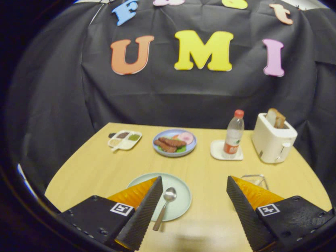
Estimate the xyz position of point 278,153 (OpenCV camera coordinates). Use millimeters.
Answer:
(410, 129, 352)

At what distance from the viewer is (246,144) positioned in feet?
1.78

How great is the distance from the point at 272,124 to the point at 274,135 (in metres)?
0.11

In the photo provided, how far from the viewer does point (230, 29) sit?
50.0 centimetres

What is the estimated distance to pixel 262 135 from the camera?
1.423 ft

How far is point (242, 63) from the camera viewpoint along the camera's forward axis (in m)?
0.59

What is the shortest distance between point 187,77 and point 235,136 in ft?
1.63

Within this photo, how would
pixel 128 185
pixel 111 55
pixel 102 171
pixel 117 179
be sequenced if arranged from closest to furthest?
pixel 128 185 < pixel 117 179 < pixel 102 171 < pixel 111 55

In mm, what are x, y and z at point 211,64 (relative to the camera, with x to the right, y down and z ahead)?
(234, -415, 643)

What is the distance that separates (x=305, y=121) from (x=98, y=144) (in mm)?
1393

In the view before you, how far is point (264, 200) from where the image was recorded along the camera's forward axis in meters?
0.07

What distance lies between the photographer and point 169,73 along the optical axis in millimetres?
725

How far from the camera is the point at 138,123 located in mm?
931

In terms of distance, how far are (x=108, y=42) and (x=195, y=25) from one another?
2.084 feet

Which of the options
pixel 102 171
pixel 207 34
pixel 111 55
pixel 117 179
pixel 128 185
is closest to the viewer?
pixel 128 185

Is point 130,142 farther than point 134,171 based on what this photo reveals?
Yes

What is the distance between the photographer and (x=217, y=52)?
1.969 feet

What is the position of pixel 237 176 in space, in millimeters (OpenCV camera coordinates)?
(233, 211, 379)

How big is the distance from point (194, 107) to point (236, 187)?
2.361 feet

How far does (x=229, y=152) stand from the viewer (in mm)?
453

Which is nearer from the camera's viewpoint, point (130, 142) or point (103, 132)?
point (130, 142)

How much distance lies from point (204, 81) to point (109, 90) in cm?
66.9
